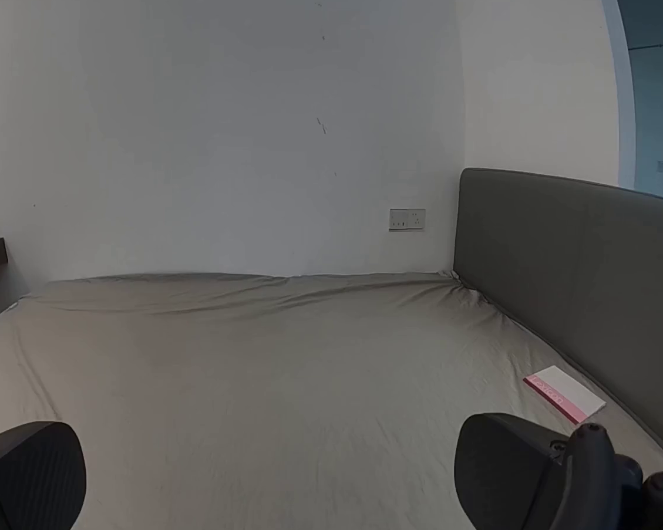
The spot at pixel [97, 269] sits 1282 mm from the camera.
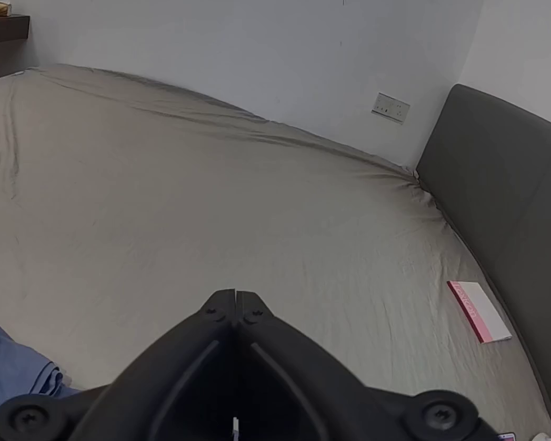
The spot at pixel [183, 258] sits 517 mm from the camera.
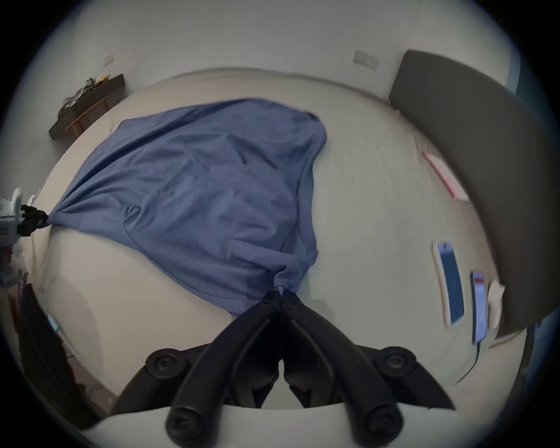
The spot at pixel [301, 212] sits 207 mm from the camera.
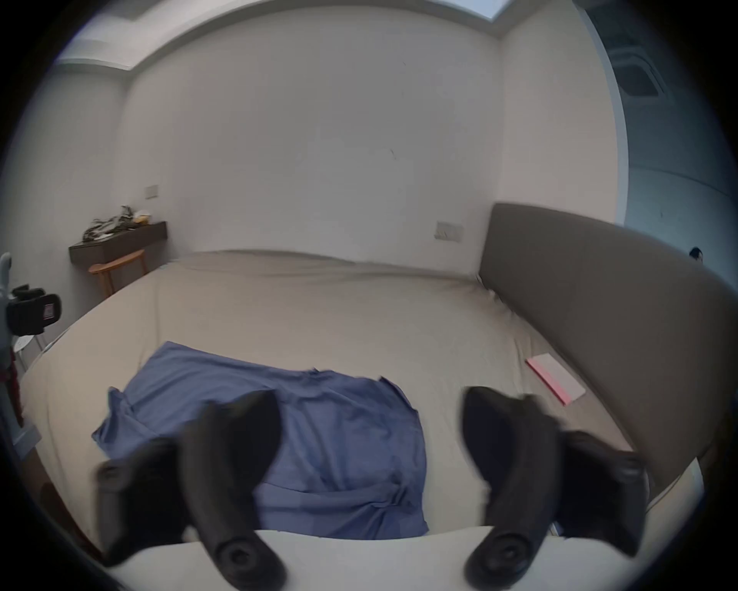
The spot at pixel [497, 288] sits 1076 mm from the camera.
